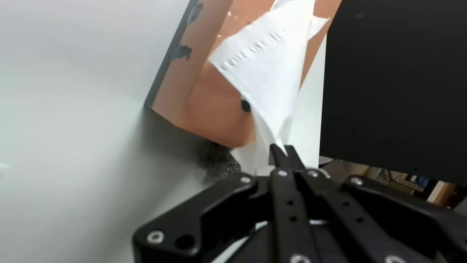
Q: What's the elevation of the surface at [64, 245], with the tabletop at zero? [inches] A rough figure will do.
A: Around 0 inches.
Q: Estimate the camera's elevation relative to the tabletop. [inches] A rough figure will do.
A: Around 13 inches.
